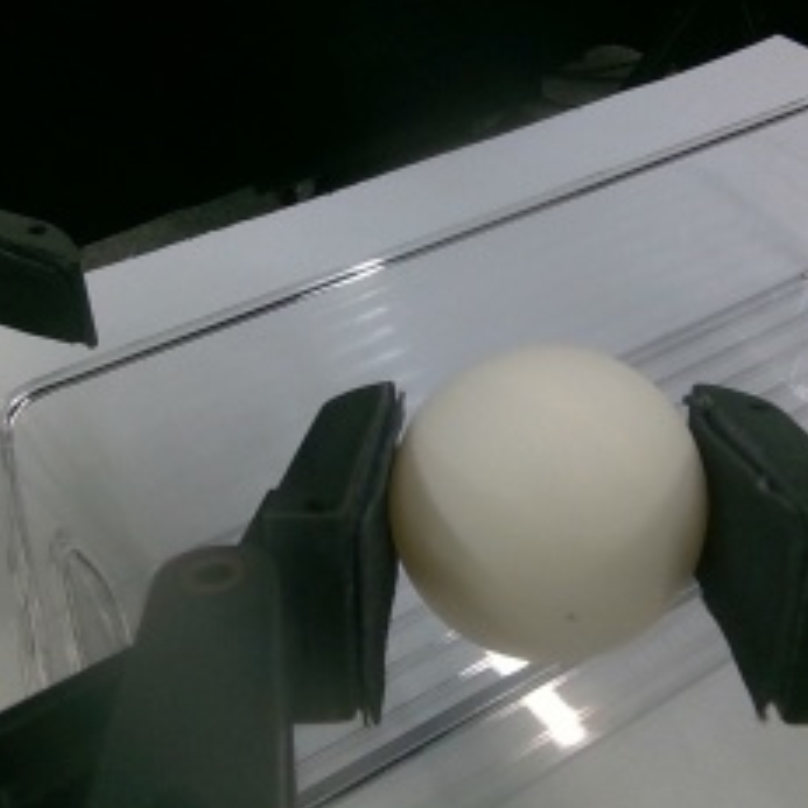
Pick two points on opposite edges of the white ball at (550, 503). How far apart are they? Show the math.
Actual size ≈ 3.6 cm
Edge pixels: (403, 562), (695, 445)
Size in the image = √((695 − 403)² + (562 − 445)²) = 315 px
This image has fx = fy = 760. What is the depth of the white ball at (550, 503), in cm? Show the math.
Depth = focal length × actual size ÷ size in the image = 760 × 3.6 ÷ 315 = 8.7 cm
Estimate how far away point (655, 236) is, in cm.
21.7
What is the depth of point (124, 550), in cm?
18.3
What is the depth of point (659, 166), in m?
0.196
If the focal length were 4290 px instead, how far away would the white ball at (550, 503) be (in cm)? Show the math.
Depth = focal length × actual size ÷ size in the image = 4290 × 3.6 ÷ 315 = 49.0 cm
